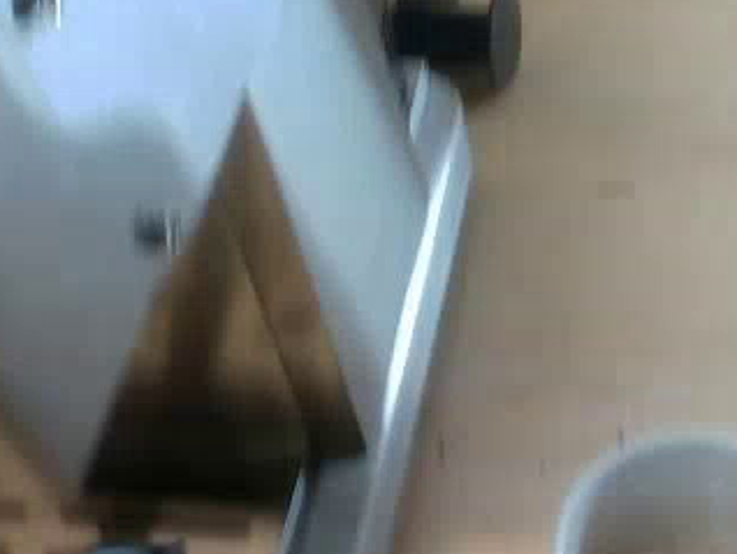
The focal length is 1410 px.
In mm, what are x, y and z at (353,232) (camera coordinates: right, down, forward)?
(-5, -14, 460)

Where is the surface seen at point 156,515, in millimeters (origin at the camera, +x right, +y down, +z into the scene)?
(-71, 81, 485)

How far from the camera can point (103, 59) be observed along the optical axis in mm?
288

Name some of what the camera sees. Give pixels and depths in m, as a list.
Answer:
- mug (698, 446): 0.423 m

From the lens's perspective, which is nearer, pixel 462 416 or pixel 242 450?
pixel 242 450

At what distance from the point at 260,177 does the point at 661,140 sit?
27.9 centimetres

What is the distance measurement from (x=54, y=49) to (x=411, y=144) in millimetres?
267

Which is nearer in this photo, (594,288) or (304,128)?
(304,128)

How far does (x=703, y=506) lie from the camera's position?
0.446 meters

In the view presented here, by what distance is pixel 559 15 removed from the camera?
67.7 centimetres

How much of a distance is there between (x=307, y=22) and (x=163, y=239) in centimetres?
10.8

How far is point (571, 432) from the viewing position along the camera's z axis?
0.540 m

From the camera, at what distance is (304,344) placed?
0.447 metres

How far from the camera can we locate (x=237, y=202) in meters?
0.399

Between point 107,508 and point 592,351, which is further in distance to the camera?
point 592,351

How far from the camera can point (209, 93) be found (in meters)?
0.341

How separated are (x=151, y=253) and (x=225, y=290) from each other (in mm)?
114

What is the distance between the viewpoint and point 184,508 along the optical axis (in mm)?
485
